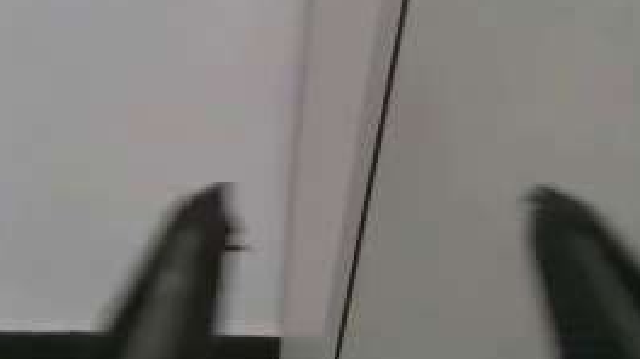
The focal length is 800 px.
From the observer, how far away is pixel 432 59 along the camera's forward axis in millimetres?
358

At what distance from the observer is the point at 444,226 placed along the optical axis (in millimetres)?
428

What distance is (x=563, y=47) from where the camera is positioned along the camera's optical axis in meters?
0.36

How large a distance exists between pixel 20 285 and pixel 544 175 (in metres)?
0.64

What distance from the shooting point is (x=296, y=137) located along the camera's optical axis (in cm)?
72.1

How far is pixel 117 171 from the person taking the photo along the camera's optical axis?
2.502 ft

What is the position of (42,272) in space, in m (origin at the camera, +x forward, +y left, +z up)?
(0.846, 0.303, -0.102)

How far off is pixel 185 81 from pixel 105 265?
0.25 m

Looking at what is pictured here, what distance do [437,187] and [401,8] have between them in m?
0.11

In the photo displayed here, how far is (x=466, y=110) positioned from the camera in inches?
14.91

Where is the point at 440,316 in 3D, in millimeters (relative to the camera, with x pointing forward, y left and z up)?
(483, -73, -85)

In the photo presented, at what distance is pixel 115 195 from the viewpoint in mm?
783

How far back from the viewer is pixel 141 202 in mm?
792

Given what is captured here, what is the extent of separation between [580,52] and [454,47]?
0.194 ft

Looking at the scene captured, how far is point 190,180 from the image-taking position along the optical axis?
2.470ft

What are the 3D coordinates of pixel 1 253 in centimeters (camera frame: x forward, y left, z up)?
(82.2, 33.8, -7.9)
